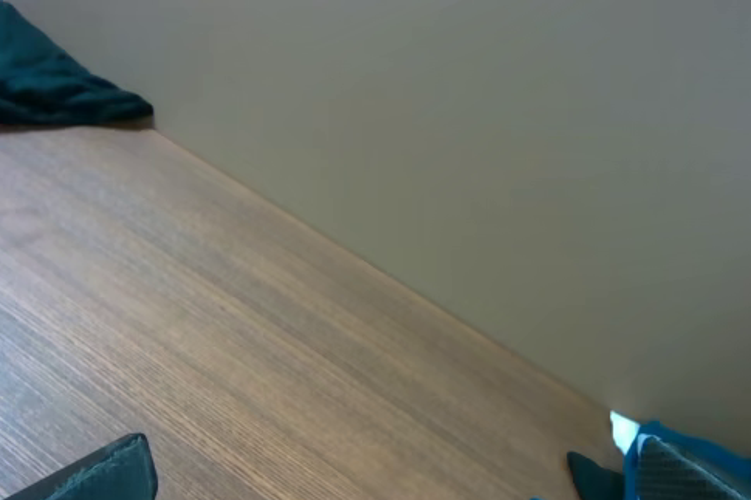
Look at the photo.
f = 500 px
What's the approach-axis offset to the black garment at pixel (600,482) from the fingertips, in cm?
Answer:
Along where the gripper points, the separation between its tips and the black garment at pixel (600,482) is 26.8 cm.
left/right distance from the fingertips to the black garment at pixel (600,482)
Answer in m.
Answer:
I need to move sideways to line up with the black garment at pixel (600,482), and the move is 0.175 m right.
